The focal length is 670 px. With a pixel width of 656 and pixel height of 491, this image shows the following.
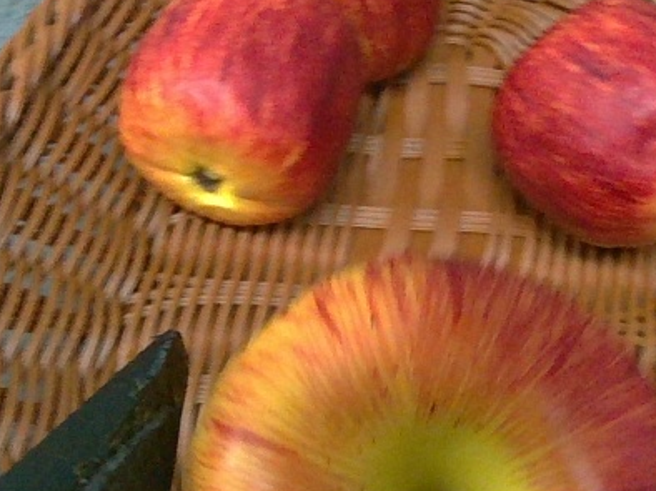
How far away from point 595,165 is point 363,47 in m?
0.079

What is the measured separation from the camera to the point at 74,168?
0.198 meters

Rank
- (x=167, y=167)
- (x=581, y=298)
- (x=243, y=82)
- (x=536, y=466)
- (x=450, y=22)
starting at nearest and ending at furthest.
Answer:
(x=536, y=466), (x=243, y=82), (x=167, y=167), (x=581, y=298), (x=450, y=22)

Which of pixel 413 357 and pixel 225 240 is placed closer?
pixel 413 357

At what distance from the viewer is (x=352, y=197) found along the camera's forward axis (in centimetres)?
22.5

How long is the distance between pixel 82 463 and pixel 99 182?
0.144 meters

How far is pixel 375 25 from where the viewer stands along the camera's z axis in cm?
19.9

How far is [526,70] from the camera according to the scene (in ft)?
0.566

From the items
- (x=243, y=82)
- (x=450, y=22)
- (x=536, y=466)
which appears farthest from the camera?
(x=450, y=22)

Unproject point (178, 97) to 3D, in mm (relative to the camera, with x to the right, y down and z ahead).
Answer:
(-37, -37, 165)

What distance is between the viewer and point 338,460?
3.20 inches

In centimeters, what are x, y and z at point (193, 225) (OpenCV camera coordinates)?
(-4.4, -0.7, 22.0)

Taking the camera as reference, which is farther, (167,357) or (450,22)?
(450,22)

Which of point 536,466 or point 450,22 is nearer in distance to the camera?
point 536,466

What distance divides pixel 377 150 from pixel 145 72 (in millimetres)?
92

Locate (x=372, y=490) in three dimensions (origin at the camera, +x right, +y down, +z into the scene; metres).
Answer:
(0.005, 0.029, 0.081)

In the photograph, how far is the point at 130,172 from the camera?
214 mm

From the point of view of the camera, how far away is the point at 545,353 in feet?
0.275

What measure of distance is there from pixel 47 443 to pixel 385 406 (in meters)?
0.039

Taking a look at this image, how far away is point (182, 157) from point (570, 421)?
12.7 cm

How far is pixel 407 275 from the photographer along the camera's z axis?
0.090 meters

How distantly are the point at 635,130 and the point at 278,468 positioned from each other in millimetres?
126

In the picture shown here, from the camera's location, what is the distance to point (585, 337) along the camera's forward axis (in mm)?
87
